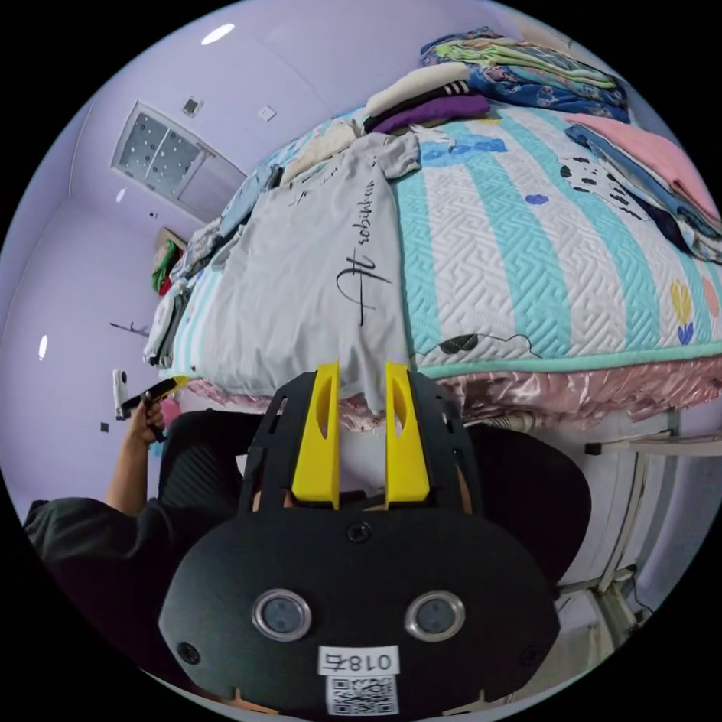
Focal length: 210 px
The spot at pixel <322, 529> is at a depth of 1.7 in.
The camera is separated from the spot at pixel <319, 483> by 2.3 in.
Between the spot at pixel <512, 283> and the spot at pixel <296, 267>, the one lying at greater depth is the spot at pixel <296, 267>.
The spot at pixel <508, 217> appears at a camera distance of 6.7 in.
